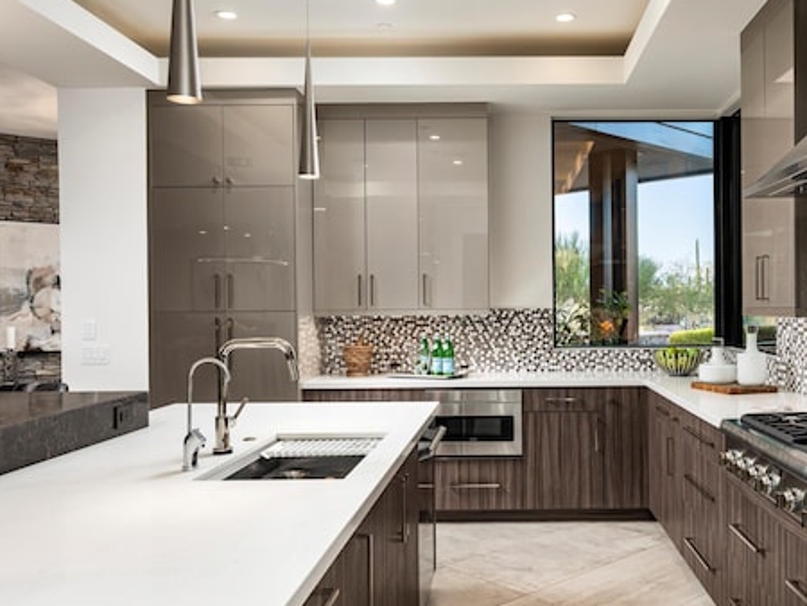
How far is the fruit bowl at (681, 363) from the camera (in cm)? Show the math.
Edge pixels: (654, 359), (703, 359)
Physical span ≈ 30.3 cm
Span in the image = 703 − 654 = 49 px
Focal length ≈ 830 px
Depth = focal length × physical span ÷ span in the image = 830 × 30.3 ÷ 49 = 513.2 cm
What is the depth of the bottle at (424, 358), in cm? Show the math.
Edge pixels: (427, 337), (422, 375)
Physical span ≈ 24.8 cm
Span in the image = √((427 − 422)² + (375 − 337)²) = 38 px
Depth = focal length × physical span ÷ span in the image = 830 × 24.8 ÷ 38 = 541.7 cm
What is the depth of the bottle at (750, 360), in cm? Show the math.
Edge pixels: (752, 325), (752, 386)
Physical span ≈ 32.2 cm
Span in the image = 386 − 325 = 61 px
Depth = focal length × physical span ÷ span in the image = 830 × 32.2 ÷ 61 = 438.1 cm
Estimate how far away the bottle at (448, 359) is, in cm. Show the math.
Edge pixels: (449, 337), (448, 376)
Physical span ≈ 24.7 cm
Span in the image = √((449 − 448)² + (376 − 337)²) = 39 px
Depth = focal length × physical span ÷ span in the image = 830 × 24.7 ÷ 39 = 525.7 cm
